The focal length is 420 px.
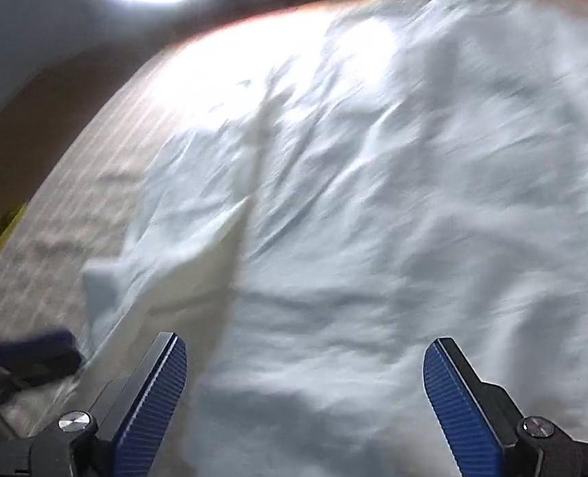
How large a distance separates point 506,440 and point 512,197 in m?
0.217

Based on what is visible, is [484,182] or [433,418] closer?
[433,418]

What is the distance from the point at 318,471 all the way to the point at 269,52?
47.5cm

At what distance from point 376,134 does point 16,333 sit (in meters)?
0.406

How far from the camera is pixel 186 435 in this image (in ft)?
0.779

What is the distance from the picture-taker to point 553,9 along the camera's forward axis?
1.241ft

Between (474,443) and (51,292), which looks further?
(51,292)

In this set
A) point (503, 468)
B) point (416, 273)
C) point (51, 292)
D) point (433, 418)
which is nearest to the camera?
point (503, 468)

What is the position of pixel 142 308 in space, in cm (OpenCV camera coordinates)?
(-11.3, 5.3, 30.0)

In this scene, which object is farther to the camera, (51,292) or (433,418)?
(51,292)

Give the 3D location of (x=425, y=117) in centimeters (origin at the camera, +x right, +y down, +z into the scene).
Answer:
(10.8, -9.9, 32.7)

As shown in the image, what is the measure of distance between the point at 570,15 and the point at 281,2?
51.37 inches

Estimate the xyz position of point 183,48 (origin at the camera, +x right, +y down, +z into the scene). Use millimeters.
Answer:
(-184, -311, 632)

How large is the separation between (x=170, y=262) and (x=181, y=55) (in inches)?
17.09

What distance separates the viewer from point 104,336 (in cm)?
30.4

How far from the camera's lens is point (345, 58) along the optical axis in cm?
43.3

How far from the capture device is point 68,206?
47.2cm

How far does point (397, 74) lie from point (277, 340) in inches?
11.07

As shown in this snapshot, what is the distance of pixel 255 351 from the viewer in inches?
9.68

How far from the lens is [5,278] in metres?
0.448

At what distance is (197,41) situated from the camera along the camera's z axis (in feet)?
2.069

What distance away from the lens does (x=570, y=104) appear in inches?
10.70

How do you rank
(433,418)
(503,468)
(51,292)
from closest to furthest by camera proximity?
(503,468) → (433,418) → (51,292)
